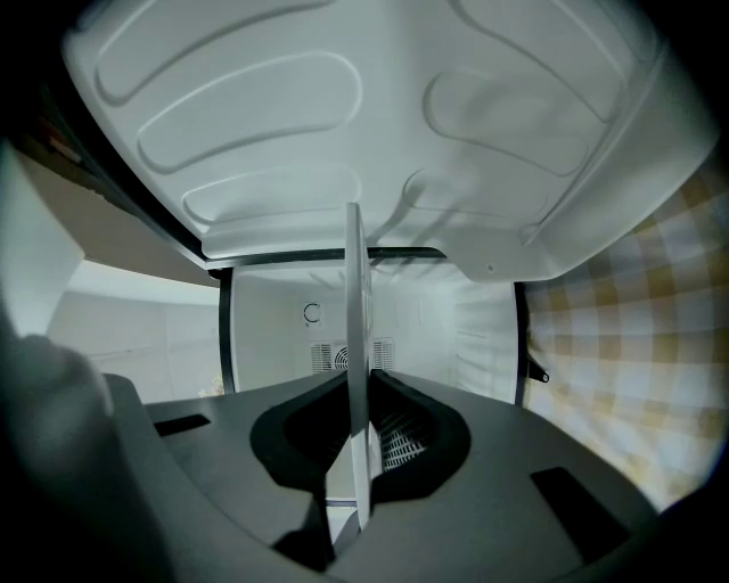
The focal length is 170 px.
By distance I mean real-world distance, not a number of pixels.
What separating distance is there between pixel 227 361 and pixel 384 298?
0.966 ft

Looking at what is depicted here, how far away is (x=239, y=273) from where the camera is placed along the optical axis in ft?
0.674

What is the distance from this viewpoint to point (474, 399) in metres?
0.063

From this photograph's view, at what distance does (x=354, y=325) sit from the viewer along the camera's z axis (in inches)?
3.72

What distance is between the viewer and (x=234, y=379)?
7.14 inches

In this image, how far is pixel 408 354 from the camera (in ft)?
1.187

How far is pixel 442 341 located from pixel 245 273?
0.402 m

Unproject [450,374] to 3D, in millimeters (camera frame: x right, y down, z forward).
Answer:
(196, 203, 357)

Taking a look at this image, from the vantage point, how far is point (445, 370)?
36.2 cm

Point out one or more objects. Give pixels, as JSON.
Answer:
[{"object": "shelf", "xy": [357, 397]}]

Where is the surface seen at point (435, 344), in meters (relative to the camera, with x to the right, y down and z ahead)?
(0.157, 0.129, 0.367)

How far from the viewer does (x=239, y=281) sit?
0.677 feet

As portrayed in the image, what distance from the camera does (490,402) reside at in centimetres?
5.8
